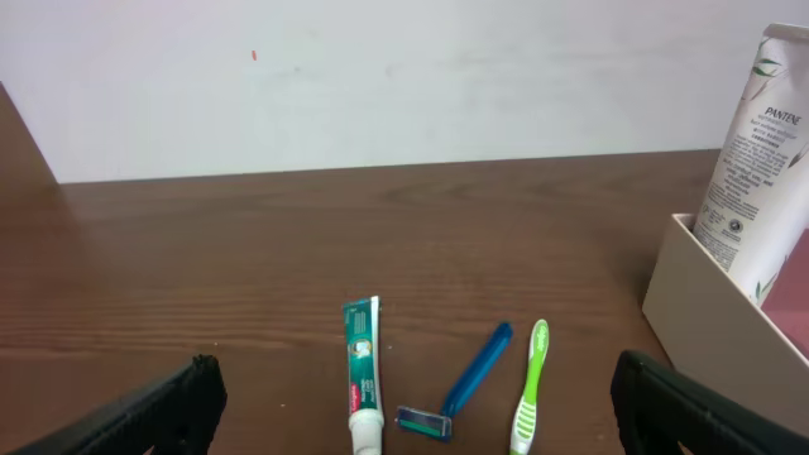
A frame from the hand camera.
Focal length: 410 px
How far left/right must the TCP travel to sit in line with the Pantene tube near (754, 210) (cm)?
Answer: Right 19.5 centimetres.
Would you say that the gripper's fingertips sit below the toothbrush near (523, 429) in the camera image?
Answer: No.
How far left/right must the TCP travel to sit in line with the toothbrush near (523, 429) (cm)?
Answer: Right 7.1 centimetres.
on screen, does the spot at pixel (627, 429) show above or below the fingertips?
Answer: Below.
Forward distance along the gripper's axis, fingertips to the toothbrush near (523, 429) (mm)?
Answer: 99 millimetres.
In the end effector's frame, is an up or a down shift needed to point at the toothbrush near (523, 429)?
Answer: Down.
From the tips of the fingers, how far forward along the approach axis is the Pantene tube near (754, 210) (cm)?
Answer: 13.9 centimetres.
